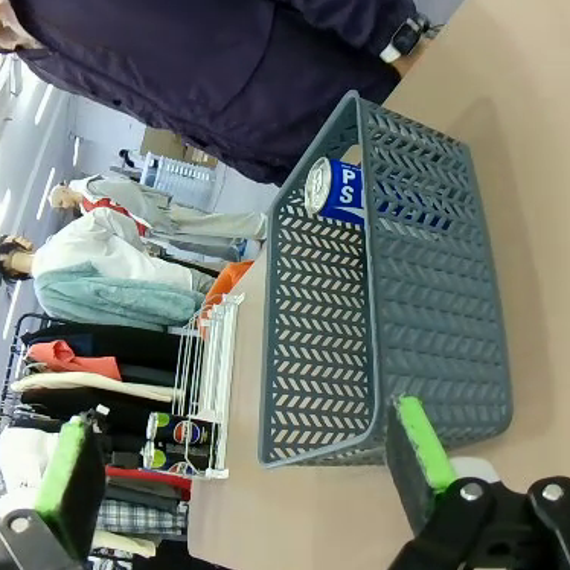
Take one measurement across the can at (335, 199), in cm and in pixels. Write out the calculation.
Actual size ≈ 5.7 cm
Endpoints: (331, 219), (344, 164)
Apparent size = √((344 - 331)² + (219 - 164)²) = 57 px
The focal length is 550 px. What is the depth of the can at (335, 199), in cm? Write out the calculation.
Depth = focal length · actual size / apparent size = 550 · 5.7 / 57 = 55.0 cm
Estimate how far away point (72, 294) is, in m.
1.803
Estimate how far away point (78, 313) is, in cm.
180.6
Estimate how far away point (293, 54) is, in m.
0.691
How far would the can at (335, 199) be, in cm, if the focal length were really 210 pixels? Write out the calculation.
Depth = focal length · actual size / apparent size = 210 · 5.7 / 57 = 21.0 cm
